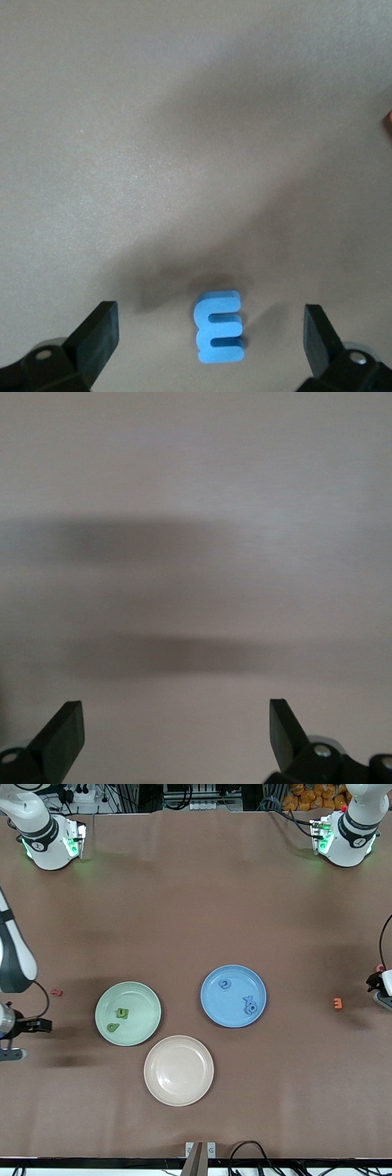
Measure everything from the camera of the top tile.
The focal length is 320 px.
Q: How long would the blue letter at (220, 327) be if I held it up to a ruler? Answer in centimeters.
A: Approximately 3.7 centimeters.
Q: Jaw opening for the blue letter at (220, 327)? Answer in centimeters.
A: Approximately 2.3 centimeters.
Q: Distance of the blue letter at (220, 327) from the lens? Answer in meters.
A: Approximately 0.161 meters.
